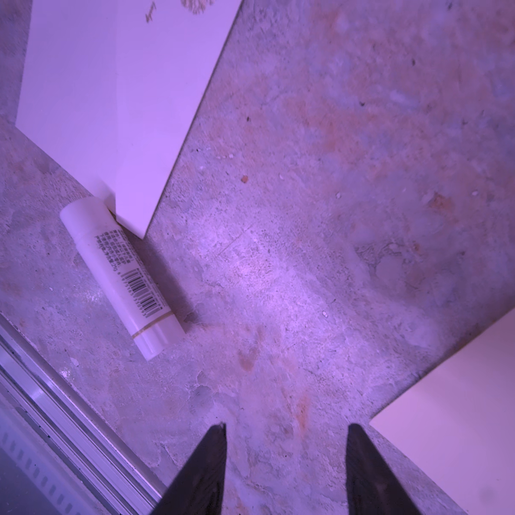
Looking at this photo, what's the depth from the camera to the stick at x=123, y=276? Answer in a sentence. As far as I can tell, the stick at x=123, y=276 is 15.6 cm from the camera.
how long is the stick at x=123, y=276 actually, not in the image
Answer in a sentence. Based on the photo, the length of the stick at x=123, y=276 is estimated at 8.8 cm.
